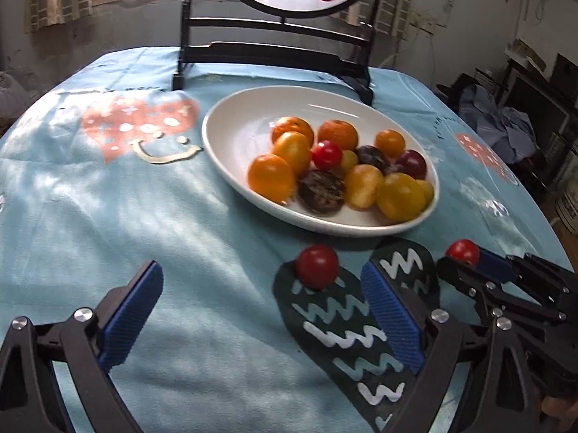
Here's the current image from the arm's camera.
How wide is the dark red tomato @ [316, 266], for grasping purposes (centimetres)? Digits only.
3.0
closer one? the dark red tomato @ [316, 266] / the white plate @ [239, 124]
dark red tomato
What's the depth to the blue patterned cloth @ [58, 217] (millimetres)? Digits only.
172
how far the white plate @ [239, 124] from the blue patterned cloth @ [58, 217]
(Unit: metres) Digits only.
0.214
